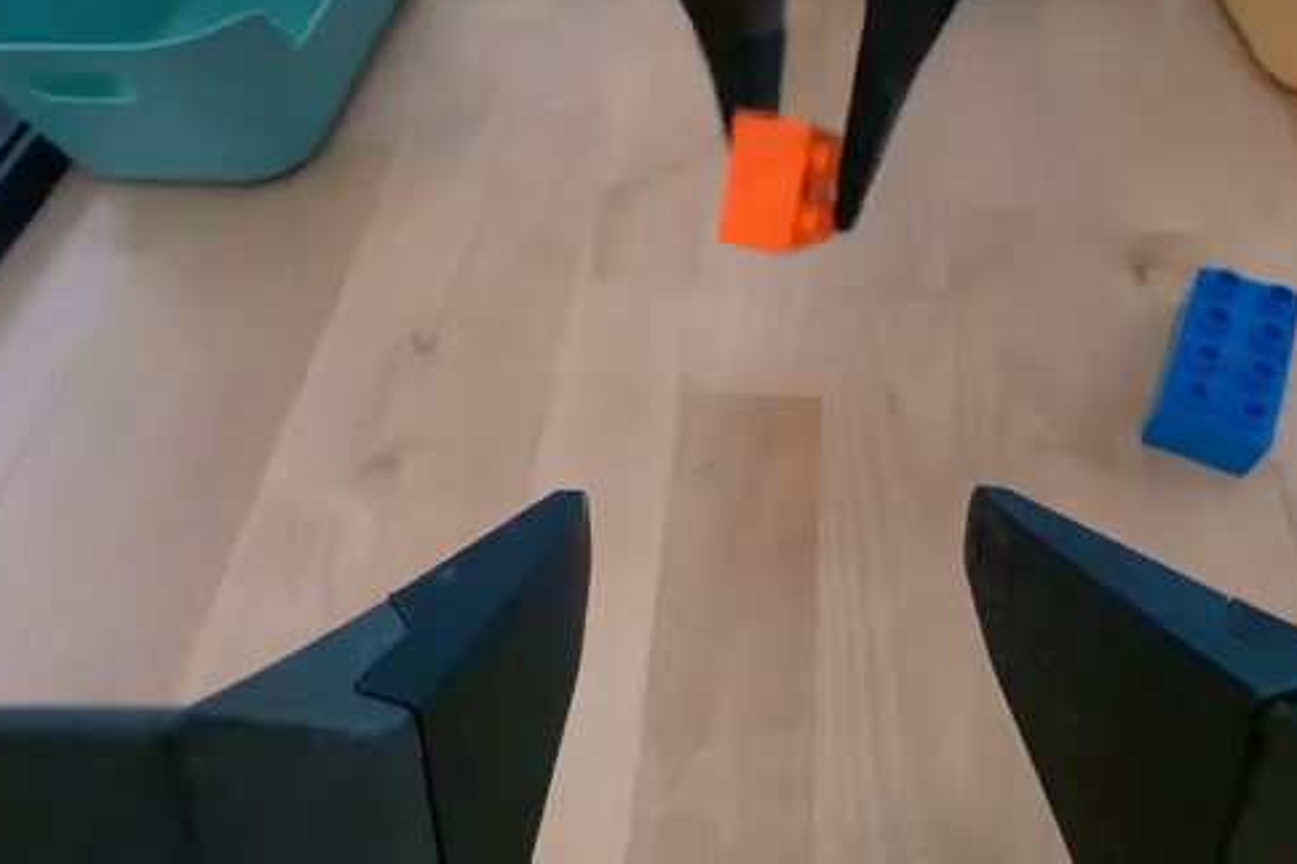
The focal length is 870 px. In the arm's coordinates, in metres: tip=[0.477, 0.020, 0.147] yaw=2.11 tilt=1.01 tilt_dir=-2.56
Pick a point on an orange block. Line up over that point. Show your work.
Orange block: pixel (779, 209)
Going straight down, the gripper lands at: (781, 808)
Offset right in the picture ≈ 0.006 m
Offset up in the picture ≈ 0.107 m
Picture right, in the arm's axes = (cos(yaw), sin(yaw)) = (cos(2.11), sin(2.11)) = (-0.513, 0.858)
Picture up, in the arm's axes = (-sin(yaw), cos(yaw)) = (-0.858, -0.513)
Move = offset right × picture right + offset up × picture up = 0.006 × (-0.513, 0.858) + 0.107 × (-0.858, -0.513) = (-0.095, -0.050) m
Target = tip + move = (0.477, 0.020) + (-0.095, -0.050) = (0.382, -0.030) m
Length of the move = √((-0.095)² + (-0.050)²) = 0.107 m
Lined up already (within 0.02 m)? 0.107 ≥ 0.02, so no
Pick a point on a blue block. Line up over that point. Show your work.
Blue block: pixel (1231, 351)
Going straight down, the gripper lands at: (781, 808)
Offset right in the picture ≈ 0.146 m
Offset up in the picture ≈ 0.122 m
Picture right, in the arm's axes = (cos(yaw), sin(yaw)) = (cos(2.11), sin(2.11)) = (-0.513, 0.858)
Picture up, in the arm's axes = (-sin(yaw), cos(yaw)) = (-0.858, -0.513)
Move = offset right × picture right + offset up × picture up = 0.146 × (-0.513, 0.858) + 0.122 × (-0.858, -0.513) = (-0.180, 0.063) m
Target = tip + move = (0.477, 0.020) + (-0.180, 0.063) = (0.297, 0.083) m
Length of the move = √((-0.180)² + 0.063²) = 0.191 m
Lined up already (within 0.02 m)? 0.191 ≥ 0.02, so no
